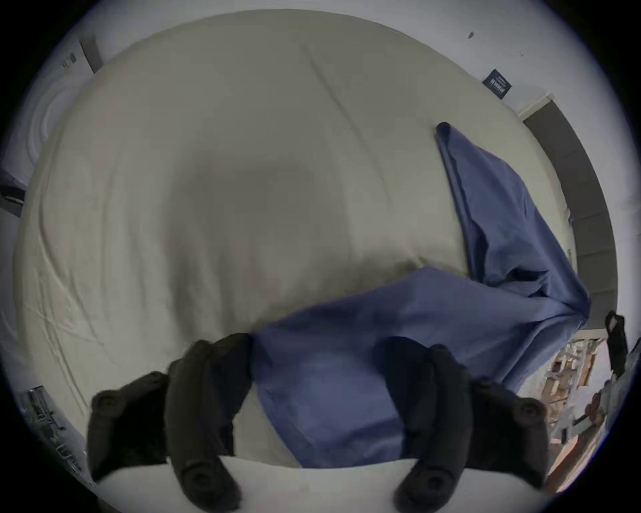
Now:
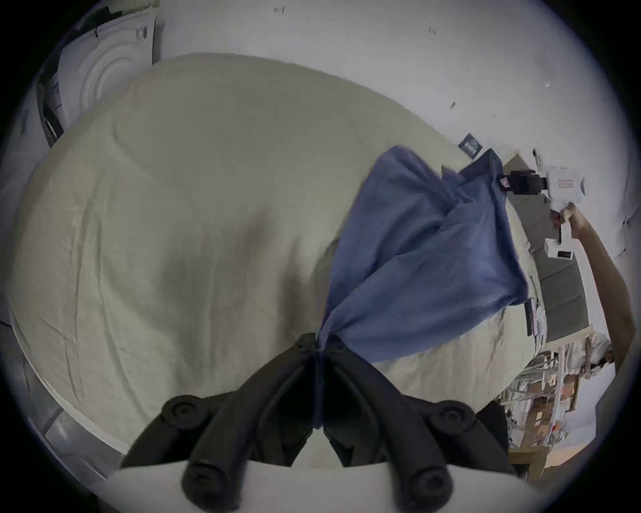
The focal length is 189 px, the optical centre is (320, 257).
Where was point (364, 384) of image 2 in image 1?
on the gripper
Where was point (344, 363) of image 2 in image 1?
on the gripper
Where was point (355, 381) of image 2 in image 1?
on the gripper
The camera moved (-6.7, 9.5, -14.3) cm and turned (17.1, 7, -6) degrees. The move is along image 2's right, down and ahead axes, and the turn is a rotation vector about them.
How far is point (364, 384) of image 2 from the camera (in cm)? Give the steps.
Same point in image 1: it moves with the camera, so can't triangulate
Depth by eye ≈ 6.4 cm
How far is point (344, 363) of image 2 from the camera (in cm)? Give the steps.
Same point in image 1: it moves with the camera, so can't triangulate
Depth by eye ≈ 7.9 cm
